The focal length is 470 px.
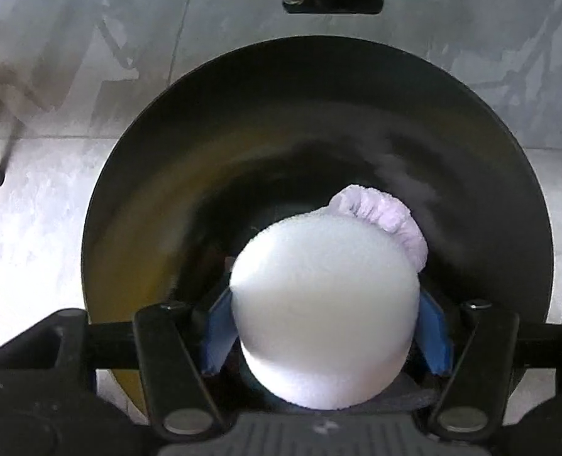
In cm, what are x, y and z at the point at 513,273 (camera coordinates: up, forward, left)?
(-2.6, 22.1, -11.9)

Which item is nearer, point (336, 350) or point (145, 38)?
point (336, 350)

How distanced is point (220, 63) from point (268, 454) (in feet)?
0.683

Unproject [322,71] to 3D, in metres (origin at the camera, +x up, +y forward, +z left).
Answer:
(0.087, 0.250, -0.023)

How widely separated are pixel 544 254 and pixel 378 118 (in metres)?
0.135

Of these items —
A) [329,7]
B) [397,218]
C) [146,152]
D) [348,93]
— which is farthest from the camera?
[397,218]

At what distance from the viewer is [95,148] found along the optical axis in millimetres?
530

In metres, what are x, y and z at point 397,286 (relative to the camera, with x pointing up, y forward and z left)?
(-0.016, 0.120, -0.030)

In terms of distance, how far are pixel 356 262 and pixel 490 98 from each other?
487 millimetres

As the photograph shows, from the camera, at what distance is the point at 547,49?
0.534m

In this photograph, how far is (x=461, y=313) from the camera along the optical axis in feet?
0.339

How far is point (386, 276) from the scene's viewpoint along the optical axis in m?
0.120

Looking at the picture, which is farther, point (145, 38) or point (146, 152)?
point (145, 38)

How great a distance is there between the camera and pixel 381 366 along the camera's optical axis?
0.392ft

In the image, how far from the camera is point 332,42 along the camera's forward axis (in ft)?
0.753

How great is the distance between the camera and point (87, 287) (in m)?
0.197

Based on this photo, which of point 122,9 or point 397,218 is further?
point 122,9

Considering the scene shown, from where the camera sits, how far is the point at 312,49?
0.769 feet

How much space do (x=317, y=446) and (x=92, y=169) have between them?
20.67 inches

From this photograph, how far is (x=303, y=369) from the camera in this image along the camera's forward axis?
0.120 meters

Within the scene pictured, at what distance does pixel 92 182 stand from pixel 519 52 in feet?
1.863

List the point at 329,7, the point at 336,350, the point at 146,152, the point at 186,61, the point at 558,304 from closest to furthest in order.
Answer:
the point at 336,350
the point at 329,7
the point at 146,152
the point at 558,304
the point at 186,61

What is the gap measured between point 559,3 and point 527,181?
561mm
